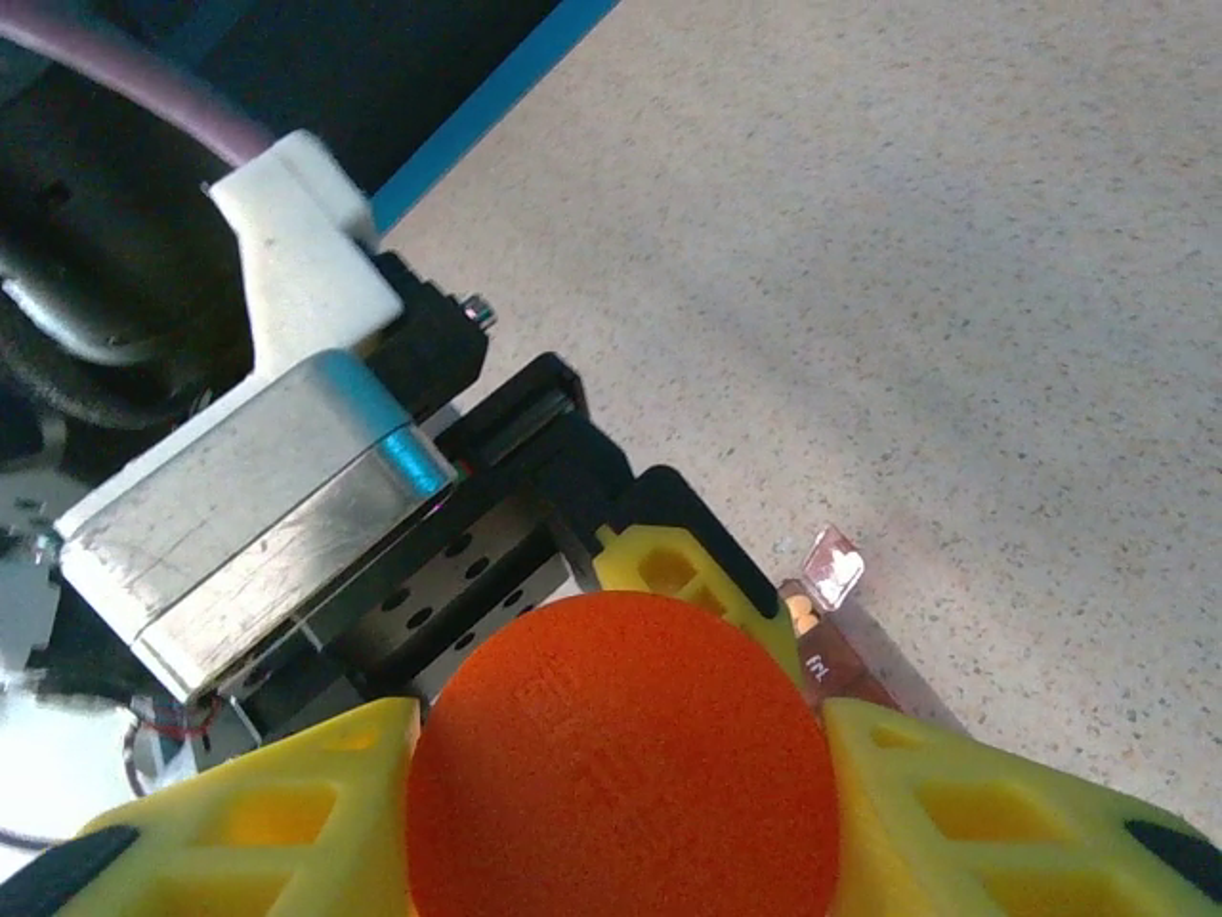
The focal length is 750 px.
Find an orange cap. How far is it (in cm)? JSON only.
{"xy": [621, 763], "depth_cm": 7.6}
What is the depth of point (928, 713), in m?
0.34
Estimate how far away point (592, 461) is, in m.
0.15
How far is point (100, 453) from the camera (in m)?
0.19
